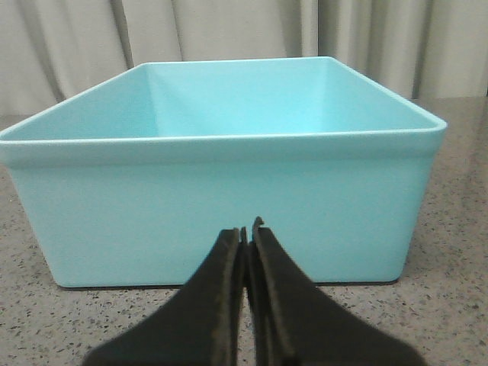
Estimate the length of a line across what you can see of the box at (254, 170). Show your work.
True size ≈ 21.8 cm
Edges: (12, 175), (429, 167)
Size in pixels = √((429 − 12)² + (175 − 167)²) = 417 px
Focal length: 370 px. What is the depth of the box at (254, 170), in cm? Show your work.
Distance from the camera = focal length × true size / size in pixels = 370 × 21.8 / 417 = 19.3 cm
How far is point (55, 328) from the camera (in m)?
0.211
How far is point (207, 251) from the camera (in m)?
0.221
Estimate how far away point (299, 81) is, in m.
0.480
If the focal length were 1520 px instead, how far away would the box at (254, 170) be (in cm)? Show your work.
Distance from the camera = focal length × true size / size in pixels = 1520 × 21.8 / 417 = 79.5 cm
